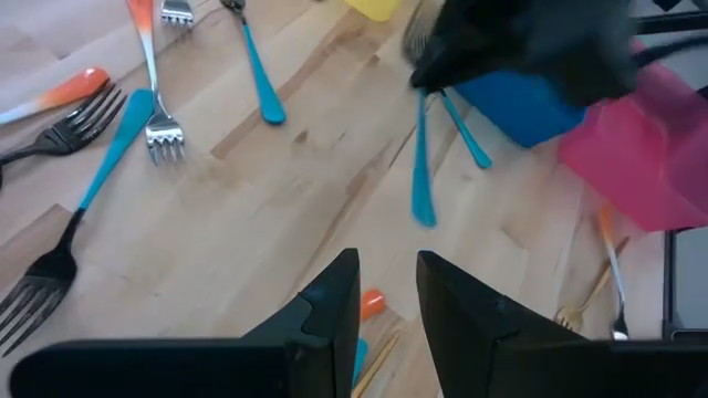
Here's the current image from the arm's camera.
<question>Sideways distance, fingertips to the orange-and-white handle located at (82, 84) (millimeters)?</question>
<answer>left 223 mm</answer>
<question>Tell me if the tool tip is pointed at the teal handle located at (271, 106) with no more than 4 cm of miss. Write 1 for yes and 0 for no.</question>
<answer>0</answer>
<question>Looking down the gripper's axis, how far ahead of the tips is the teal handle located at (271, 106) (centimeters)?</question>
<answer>24.2 cm</answer>
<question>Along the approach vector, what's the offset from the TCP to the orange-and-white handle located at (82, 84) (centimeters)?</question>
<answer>19.1 cm</answer>
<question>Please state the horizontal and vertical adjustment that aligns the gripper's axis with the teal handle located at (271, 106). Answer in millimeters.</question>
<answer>left 90 mm and up 26 mm</answer>
